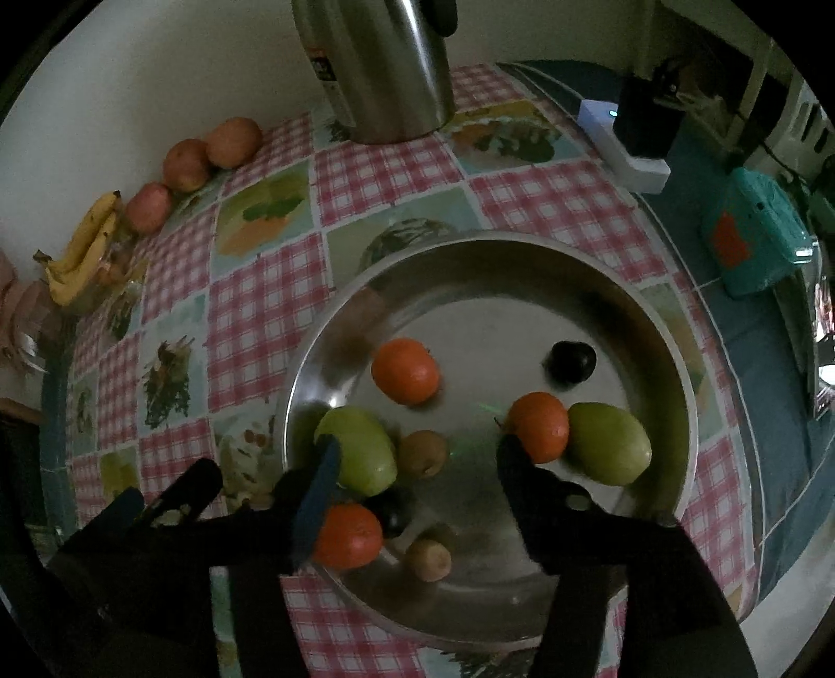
Sorting the small brown fruit near <421, 452> and the white power strip by pixel row counted from the top, largest first, which ends up first in the list: the small brown fruit near <421, 452> or the white power strip?
A. the small brown fruit B. the white power strip
A

Would the left-right distance between the white power strip and the small brown fruit near <421, 452> start shrinking if the white power strip rolled toward the left of the picture?
A. yes B. no
A

With columns numbered from the left edge, is the column shift that would bring the white power strip to the centre negative or positive?
A. negative B. positive
A

